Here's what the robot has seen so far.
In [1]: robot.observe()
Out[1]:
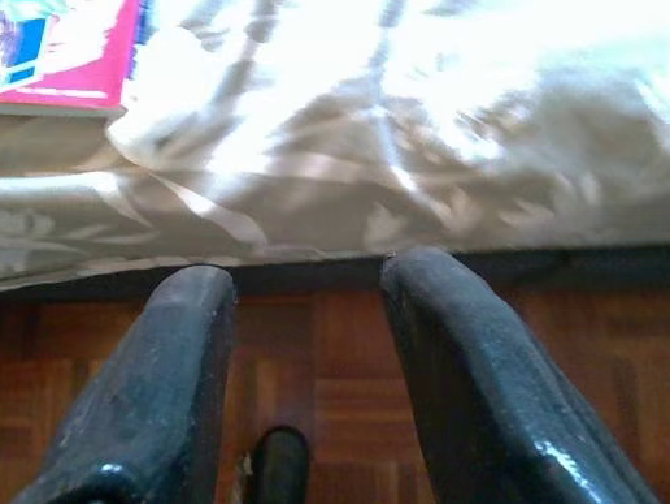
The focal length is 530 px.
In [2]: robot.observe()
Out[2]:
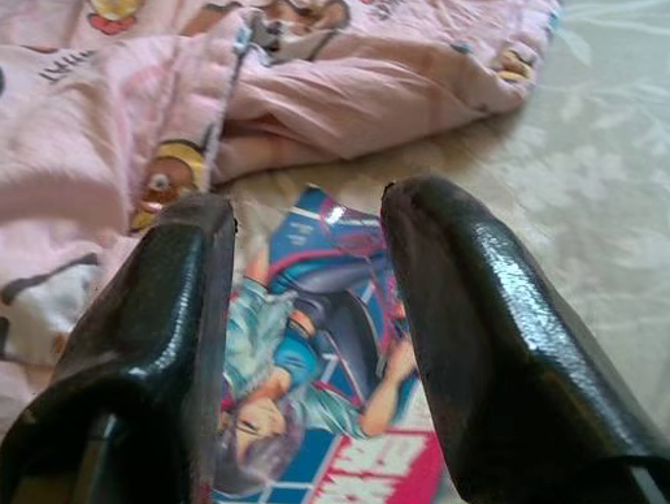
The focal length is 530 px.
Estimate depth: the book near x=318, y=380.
0.264 meters.
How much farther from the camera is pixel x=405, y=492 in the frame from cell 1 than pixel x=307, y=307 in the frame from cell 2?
0.390 meters.
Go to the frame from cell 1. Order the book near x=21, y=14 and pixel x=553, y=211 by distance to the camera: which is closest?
The book near x=21, y=14.
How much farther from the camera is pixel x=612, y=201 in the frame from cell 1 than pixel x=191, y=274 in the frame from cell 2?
0.280 meters.
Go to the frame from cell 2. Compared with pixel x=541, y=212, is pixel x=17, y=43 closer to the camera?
No.
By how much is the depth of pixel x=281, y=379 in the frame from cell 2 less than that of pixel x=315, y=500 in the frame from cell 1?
0.416 meters.
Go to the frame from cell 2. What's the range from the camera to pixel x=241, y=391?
0.258 meters.
